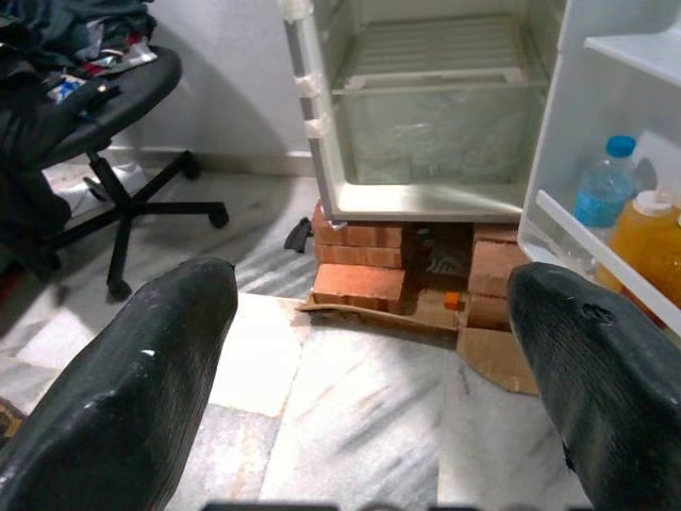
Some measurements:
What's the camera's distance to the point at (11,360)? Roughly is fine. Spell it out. one hundred six centimetres
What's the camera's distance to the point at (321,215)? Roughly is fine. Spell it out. ninety-seven centimetres
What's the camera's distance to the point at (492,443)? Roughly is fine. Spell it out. seventy-nine centimetres
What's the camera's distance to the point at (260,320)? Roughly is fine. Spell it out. one hundred five centimetres
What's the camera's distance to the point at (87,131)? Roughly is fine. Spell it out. eighty-nine centimetres
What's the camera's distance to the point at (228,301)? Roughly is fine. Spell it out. ten centimetres
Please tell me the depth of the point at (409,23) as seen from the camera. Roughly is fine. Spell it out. ninety-one centimetres
